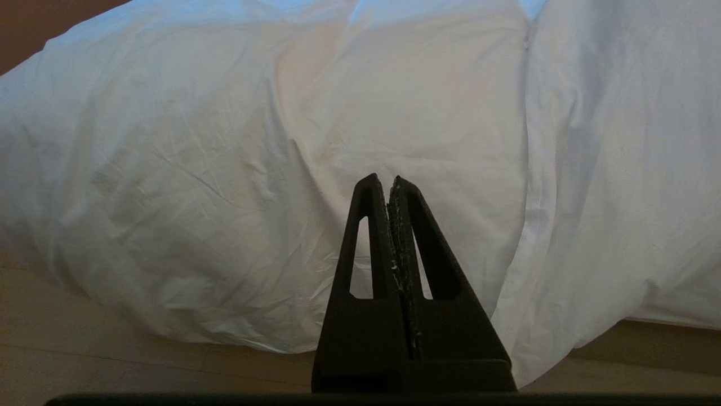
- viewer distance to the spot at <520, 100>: 42.9 centimetres.
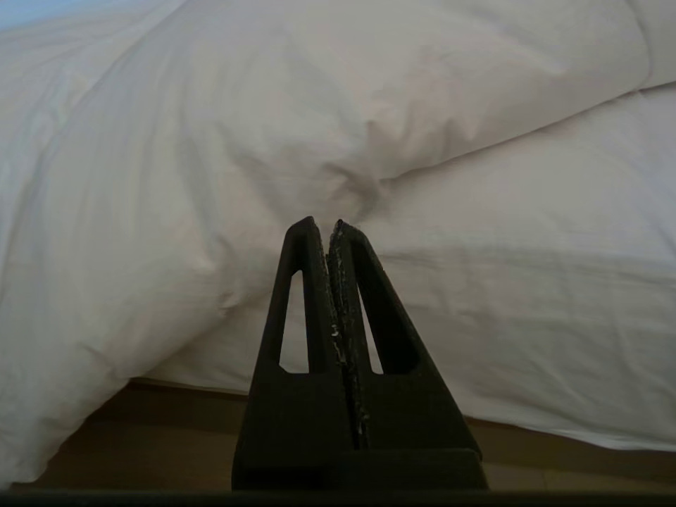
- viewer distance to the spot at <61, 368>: 34.3 centimetres.
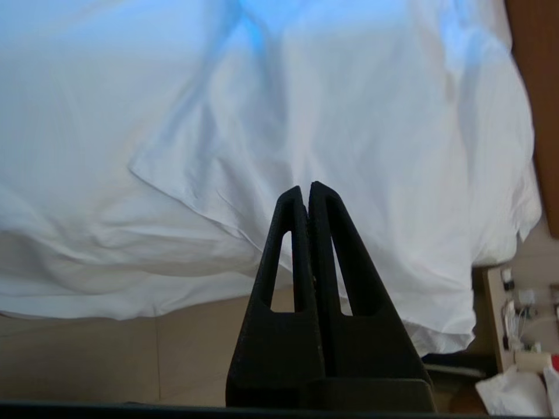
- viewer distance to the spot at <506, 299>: 130.7 centimetres.
